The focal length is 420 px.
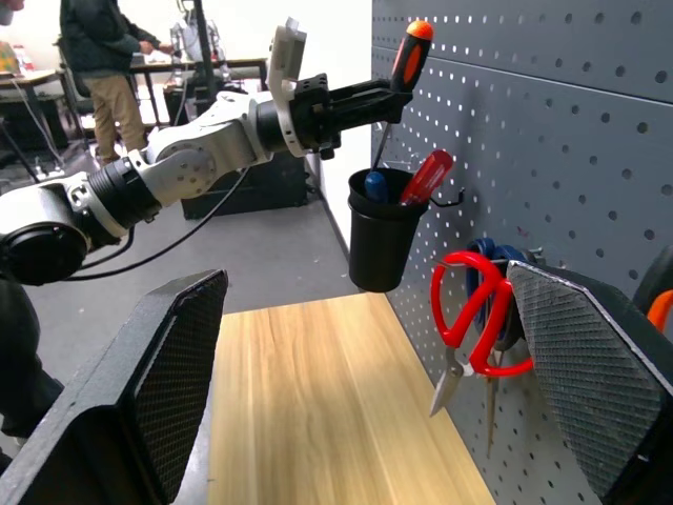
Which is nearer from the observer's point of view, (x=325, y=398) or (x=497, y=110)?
(x=497, y=110)

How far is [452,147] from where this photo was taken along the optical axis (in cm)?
39.2

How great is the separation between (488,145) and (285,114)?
0.169 metres

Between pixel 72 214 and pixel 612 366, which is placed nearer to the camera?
pixel 612 366

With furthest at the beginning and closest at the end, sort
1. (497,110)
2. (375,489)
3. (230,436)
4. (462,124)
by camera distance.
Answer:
(230,436) → (375,489) → (462,124) → (497,110)

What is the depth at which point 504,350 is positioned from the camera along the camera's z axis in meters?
0.317

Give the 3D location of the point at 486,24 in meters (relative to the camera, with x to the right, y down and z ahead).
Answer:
(0.118, -0.175, 0.317)

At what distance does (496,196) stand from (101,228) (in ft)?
1.104

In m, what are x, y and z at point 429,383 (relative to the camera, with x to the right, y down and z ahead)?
(0.129, 0.174, 0.549)

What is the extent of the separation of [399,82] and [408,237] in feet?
0.478

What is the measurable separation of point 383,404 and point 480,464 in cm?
13.3

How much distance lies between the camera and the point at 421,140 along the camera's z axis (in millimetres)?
464

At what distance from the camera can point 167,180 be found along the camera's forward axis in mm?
362

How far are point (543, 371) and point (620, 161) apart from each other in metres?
0.182

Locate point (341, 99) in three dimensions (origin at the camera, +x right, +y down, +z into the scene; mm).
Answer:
(8, -133, 360)

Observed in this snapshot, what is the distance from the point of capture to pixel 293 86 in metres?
0.338

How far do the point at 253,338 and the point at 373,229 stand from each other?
0.332m

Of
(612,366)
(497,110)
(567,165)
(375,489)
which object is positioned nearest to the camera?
(612,366)

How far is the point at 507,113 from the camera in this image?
30.6 centimetres

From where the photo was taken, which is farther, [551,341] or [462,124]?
[462,124]

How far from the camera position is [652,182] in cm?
20.2

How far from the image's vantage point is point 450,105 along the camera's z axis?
38.6 cm

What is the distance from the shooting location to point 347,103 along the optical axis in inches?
14.04
